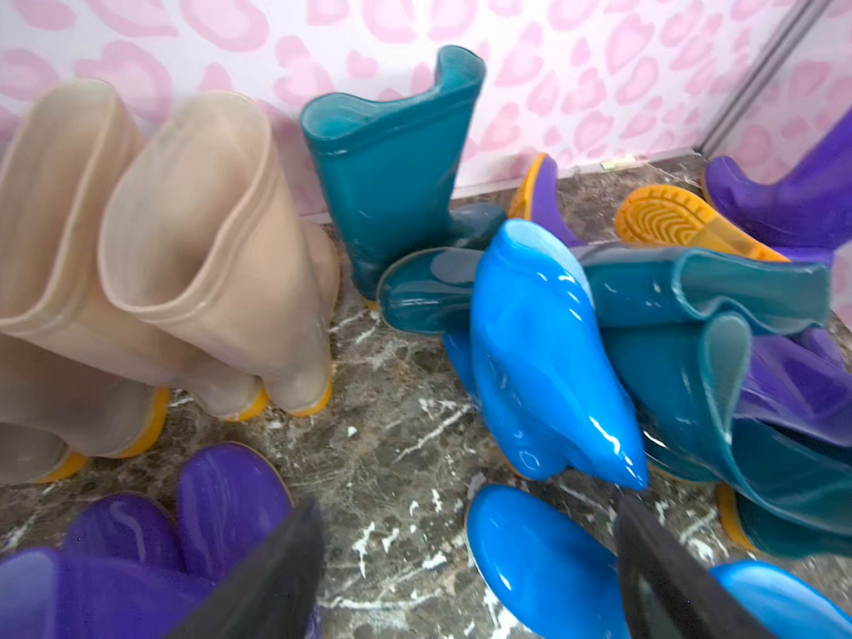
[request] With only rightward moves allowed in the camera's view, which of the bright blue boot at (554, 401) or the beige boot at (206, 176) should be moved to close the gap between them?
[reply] The beige boot
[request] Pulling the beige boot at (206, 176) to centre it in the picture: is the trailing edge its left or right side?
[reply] Left
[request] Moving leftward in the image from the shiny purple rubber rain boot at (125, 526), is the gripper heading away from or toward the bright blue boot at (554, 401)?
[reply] Away from
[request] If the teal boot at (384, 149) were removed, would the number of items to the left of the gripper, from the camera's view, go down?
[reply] Yes
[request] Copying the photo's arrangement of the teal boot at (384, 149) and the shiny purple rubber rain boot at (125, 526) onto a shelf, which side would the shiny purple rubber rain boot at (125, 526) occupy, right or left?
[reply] Left
